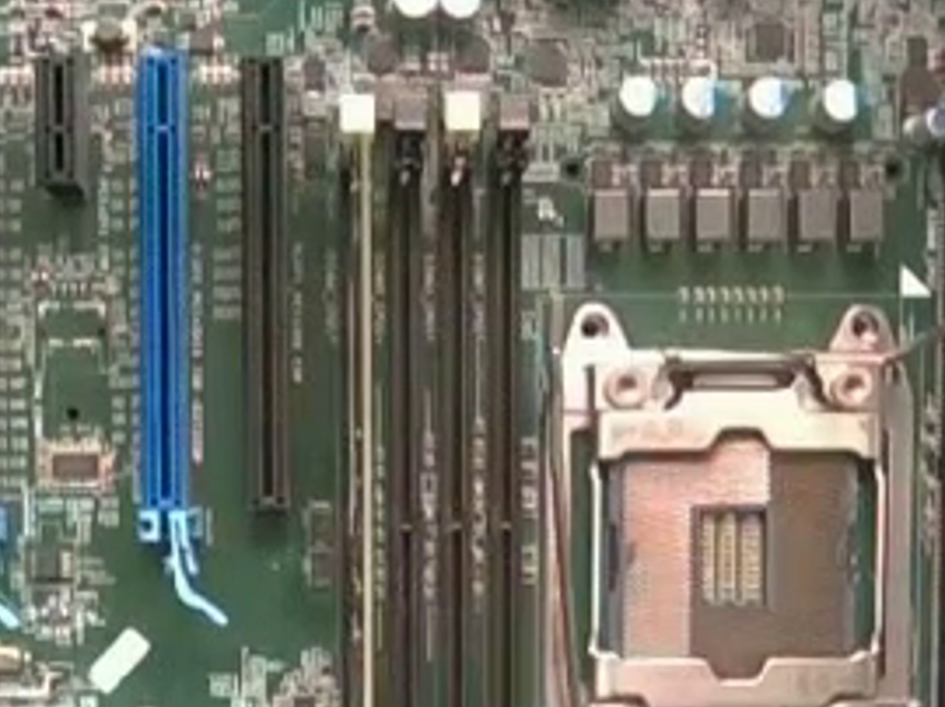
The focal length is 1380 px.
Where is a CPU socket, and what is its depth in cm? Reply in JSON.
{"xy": [729, 509], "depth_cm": 28.3}
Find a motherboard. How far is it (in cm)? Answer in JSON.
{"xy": [421, 516], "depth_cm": 28.4}
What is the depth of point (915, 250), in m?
0.28
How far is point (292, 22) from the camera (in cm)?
28.1
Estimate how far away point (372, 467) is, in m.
0.28
